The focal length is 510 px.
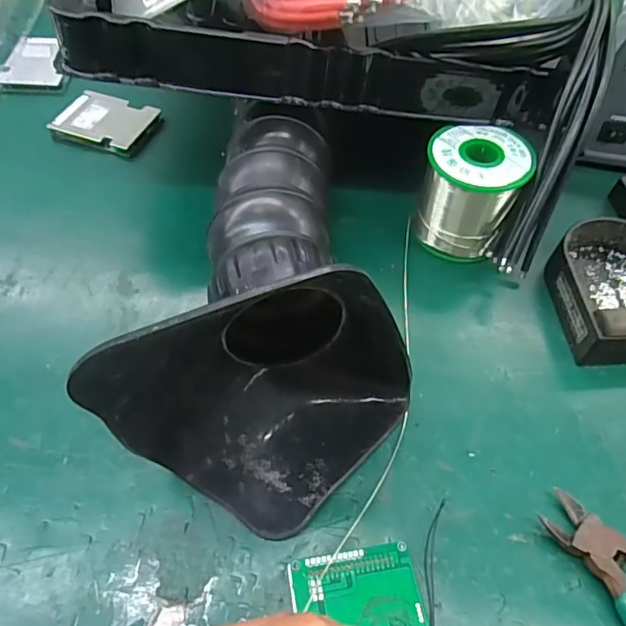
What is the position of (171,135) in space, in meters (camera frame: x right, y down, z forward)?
(-0.126, -0.158, 0.456)

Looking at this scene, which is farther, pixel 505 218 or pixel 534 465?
pixel 505 218

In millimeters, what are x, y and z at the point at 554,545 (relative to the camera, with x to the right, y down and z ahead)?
(125, 121, 265)

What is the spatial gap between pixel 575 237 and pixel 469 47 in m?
0.149

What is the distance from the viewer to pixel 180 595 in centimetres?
25.2

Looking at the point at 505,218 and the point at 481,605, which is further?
the point at 505,218

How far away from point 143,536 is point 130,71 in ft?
0.903

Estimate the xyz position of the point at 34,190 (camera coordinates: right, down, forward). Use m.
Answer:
(-0.224, -0.098, 0.410)

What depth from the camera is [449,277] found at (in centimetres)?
36.7

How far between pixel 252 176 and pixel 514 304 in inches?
7.81

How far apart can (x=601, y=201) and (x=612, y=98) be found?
0.259 feet

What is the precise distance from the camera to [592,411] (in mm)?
307

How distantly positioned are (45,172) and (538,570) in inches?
17.56

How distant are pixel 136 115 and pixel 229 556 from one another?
37.5cm

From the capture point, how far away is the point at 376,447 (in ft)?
0.963

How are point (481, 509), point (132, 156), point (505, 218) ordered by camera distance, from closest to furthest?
point (481, 509) → point (505, 218) → point (132, 156)

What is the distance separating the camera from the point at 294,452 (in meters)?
0.290

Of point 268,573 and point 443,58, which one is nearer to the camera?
point 268,573

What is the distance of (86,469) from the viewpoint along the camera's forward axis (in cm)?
28.8

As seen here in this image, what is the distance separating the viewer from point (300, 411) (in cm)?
30.0

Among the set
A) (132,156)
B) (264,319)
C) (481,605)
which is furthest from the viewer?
(132,156)

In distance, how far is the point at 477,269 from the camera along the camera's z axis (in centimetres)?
37.5

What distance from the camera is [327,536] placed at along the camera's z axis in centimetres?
26.8
